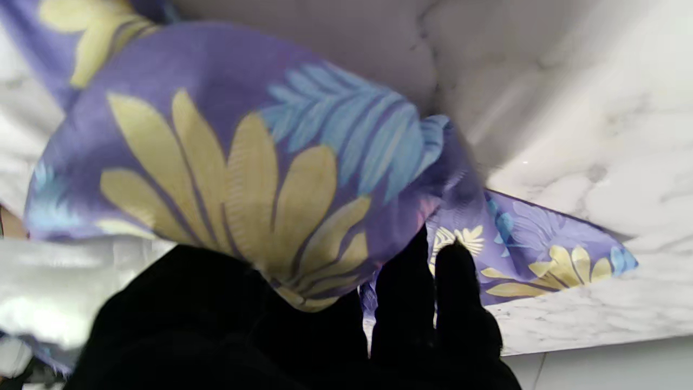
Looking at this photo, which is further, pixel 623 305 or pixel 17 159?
pixel 623 305

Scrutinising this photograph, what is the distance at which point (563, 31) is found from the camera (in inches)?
3.68

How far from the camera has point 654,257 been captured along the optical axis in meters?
0.197

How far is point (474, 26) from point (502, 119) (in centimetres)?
4.3

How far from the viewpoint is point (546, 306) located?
297 mm

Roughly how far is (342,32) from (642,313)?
1.255 ft

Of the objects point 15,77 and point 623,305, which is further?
point 623,305

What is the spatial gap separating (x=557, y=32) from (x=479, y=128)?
0.042 m

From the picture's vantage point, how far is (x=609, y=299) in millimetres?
266

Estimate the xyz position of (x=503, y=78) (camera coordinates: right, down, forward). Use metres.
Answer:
(0.060, -0.047, 0.109)

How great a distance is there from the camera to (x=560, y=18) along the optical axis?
0.297 ft

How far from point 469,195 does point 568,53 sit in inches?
2.96

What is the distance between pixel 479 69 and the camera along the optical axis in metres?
0.107

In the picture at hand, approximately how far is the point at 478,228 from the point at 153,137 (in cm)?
16.2

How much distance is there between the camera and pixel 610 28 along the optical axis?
91mm

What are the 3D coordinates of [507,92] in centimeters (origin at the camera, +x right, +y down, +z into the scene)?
(6.4, -4.4, 11.3)

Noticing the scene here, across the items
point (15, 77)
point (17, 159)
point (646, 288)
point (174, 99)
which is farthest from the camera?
point (646, 288)

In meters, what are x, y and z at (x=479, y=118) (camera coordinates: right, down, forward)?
(0.059, -0.037, 0.124)

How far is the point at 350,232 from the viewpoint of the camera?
93mm

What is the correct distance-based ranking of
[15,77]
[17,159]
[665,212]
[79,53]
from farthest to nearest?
[17,159] → [665,212] → [15,77] → [79,53]

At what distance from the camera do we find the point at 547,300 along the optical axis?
28.3cm

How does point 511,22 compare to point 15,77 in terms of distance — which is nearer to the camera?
point 511,22
